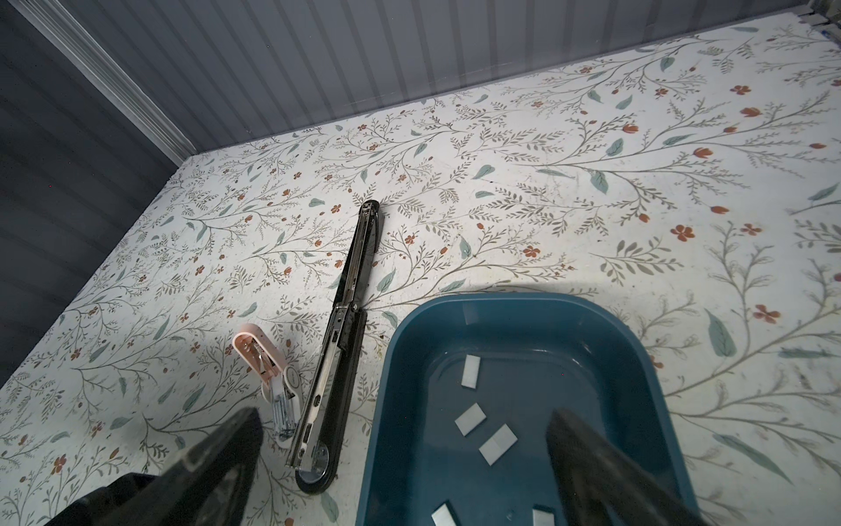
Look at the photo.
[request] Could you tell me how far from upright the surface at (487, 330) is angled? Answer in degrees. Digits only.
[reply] 11
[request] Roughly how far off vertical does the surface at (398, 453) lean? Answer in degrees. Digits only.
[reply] 7
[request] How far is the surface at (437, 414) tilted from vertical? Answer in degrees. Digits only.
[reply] 89
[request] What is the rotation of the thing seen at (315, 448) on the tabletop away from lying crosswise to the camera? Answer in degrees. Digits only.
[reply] 84
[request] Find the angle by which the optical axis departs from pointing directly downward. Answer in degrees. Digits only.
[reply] 38
